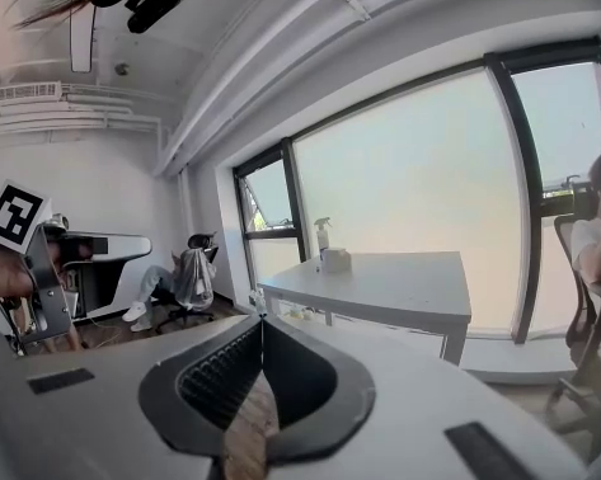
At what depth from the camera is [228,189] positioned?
7.066 feet

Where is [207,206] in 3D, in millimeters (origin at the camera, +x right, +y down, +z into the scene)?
(-1208, -439, 2291)

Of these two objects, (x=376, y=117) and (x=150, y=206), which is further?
(x=150, y=206)

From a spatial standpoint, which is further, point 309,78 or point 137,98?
point 137,98

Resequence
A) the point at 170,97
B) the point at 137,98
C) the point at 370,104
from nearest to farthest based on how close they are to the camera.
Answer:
1. the point at 370,104
2. the point at 137,98
3. the point at 170,97

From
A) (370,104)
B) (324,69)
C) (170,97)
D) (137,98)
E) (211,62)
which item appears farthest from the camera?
(170,97)

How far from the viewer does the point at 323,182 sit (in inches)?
62.66

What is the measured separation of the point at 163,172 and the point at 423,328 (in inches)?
127.38

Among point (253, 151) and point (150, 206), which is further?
point (150, 206)

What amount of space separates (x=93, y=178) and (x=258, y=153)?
2319 mm

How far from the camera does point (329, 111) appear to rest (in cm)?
124.2

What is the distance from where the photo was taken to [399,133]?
3.725 ft

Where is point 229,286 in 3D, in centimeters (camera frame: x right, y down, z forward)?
(-88.7, 60.4, 229.7)

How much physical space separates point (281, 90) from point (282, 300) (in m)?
1.437

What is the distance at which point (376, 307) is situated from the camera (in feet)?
1.753

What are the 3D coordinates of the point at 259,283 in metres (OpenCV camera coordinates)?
(-0.184, 0.206, 0.867)

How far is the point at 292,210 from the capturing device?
1.742m

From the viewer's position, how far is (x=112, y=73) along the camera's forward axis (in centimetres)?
111.8

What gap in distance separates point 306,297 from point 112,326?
8.599ft

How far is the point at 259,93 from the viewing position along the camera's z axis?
3.873ft

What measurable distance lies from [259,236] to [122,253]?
80.89 inches

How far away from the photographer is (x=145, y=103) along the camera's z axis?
1.831 m

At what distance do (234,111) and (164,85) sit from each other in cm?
185.9
